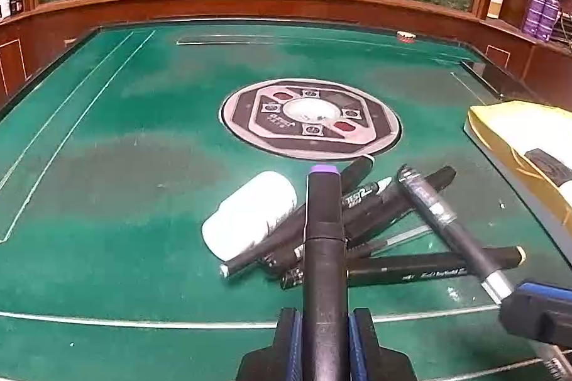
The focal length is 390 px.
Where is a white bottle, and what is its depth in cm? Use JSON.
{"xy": [251, 215], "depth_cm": 22.9}
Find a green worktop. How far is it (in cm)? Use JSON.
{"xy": [88, 224], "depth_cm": 24.6}
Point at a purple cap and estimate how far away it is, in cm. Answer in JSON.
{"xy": [325, 205], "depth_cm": 14.4}
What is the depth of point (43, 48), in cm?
109.6
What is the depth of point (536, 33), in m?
1.311
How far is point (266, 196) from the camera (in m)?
0.241
